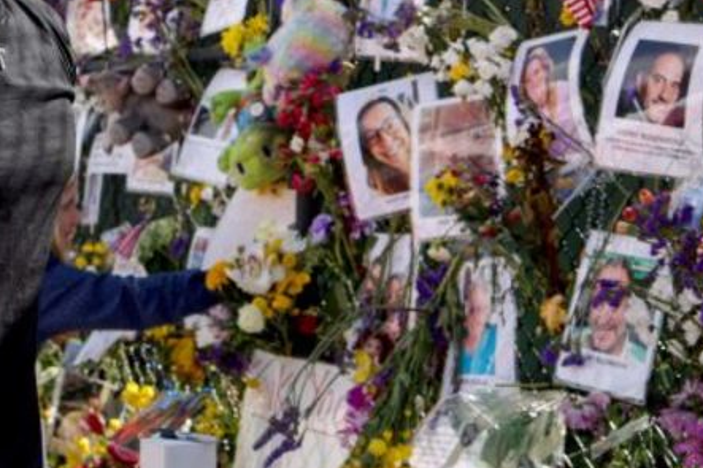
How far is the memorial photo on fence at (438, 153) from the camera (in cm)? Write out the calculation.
Edge pixels: (457, 97), (453, 235)
True size ≈ 27.3 cm
Apparent size = sqrt((457 - 453)^2 + (235 - 97)^2) = 138 px
Focal length ≈ 1880 px
Depth = focal length * true size / apparent size = 1880 * 27.3 / 138 = 371.9 cm
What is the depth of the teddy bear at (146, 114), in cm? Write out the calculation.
Edge pixels: (85, 93), (193, 93)
True size ≈ 27.8 cm
Apparent size = 193 - 85 = 108 px
Depth = focal length * true size / apparent size = 1880 * 27.8 / 108 = 483.9 cm
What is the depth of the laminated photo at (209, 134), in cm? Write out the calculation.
Edge pixels: (225, 68), (195, 183)
True size ≈ 28.5 cm
Apparent size = sqrt((225 - 195)^2 + (183 - 68)^2) = 119 px
Depth = focal length * true size / apparent size = 1880 * 28.5 / 119 = 450.3 cm
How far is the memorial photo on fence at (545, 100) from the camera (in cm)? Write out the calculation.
Edge pixels: (555, 33), (561, 151)
True size ≈ 21.6 cm
Apparent size = sqrt((561 - 555)^2 + (151 - 33)^2) = 118 px
Depth = focal length * true size / apparent size = 1880 * 21.6 / 118 = 344.1 cm
